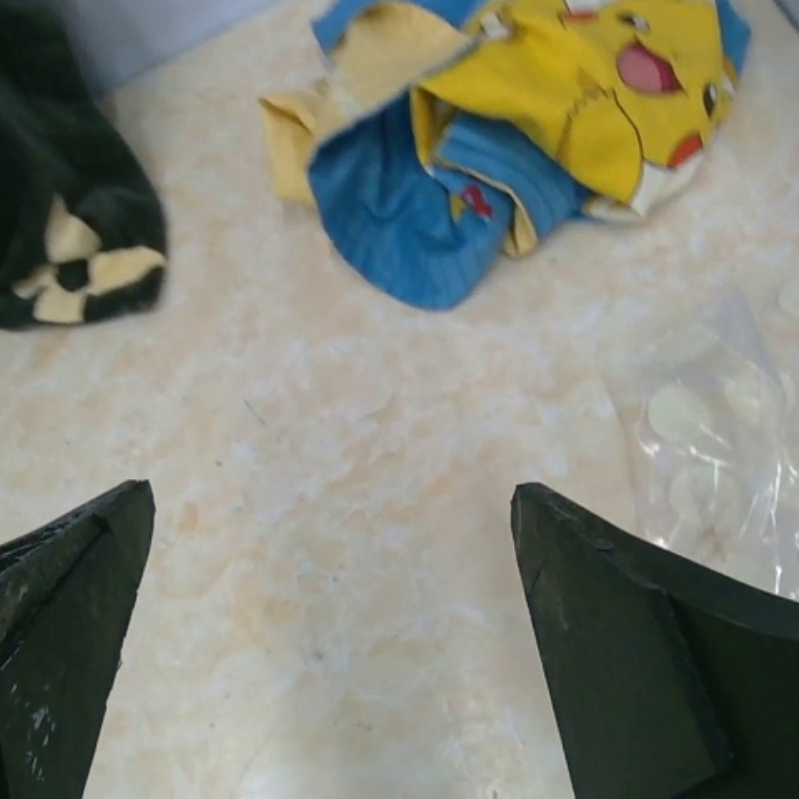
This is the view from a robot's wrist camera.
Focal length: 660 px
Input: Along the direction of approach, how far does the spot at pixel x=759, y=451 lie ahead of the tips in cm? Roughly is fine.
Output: ~10 centimeters
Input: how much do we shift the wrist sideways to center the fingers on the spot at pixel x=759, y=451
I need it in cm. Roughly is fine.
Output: right 20 centimeters
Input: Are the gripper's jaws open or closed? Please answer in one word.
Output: Open
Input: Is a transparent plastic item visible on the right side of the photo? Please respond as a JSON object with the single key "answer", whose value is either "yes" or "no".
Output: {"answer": "yes"}
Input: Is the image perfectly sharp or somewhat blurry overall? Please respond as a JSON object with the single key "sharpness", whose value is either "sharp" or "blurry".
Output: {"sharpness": "blurry"}
